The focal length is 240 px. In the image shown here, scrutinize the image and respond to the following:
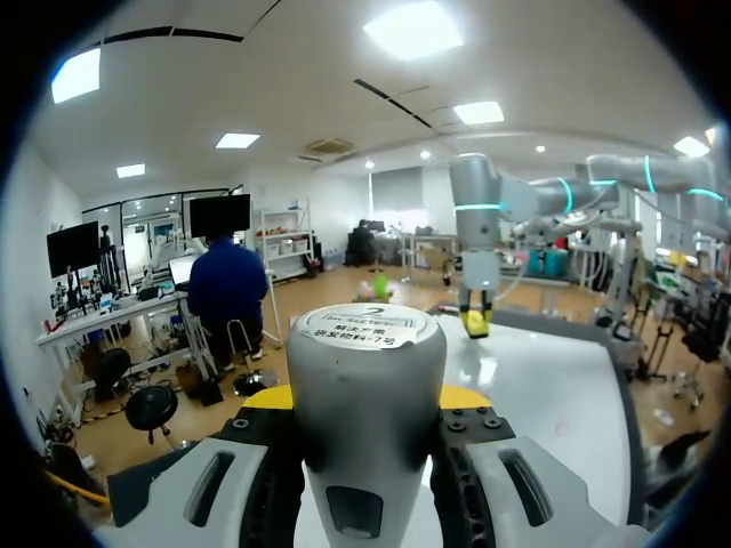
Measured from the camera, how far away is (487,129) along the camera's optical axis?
2978 mm

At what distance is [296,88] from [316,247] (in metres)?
3.690

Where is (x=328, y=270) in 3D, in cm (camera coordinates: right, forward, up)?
(-101.6, 563.3, 30.1)

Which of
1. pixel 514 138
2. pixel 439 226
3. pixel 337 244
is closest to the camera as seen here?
pixel 514 138

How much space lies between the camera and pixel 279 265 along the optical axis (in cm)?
470.0

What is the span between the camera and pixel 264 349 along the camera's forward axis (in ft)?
6.885

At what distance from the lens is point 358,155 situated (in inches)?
175.51

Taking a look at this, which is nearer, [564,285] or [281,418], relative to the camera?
[281,418]

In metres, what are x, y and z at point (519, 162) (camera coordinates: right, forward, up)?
(3.068, 3.898, 2.503)

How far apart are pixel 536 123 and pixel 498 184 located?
3.608 metres

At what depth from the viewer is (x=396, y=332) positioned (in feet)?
0.240

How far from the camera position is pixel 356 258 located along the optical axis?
5948 millimetres

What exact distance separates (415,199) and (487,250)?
17.332 feet

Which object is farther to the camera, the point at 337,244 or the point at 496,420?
the point at 337,244

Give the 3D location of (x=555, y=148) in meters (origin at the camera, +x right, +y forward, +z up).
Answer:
(3.250, 2.844, 2.368)

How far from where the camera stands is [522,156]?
12.040 ft

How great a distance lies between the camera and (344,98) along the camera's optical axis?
2.214 metres

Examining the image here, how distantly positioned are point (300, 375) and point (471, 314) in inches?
23.40

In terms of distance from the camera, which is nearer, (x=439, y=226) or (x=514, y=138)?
(x=514, y=138)

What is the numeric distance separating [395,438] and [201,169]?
5.514 meters

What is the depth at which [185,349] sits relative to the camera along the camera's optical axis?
1.635 m

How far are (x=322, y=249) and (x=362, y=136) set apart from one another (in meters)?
2.779

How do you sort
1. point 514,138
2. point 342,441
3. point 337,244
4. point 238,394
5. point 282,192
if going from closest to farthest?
point 342,441
point 238,394
point 514,138
point 282,192
point 337,244
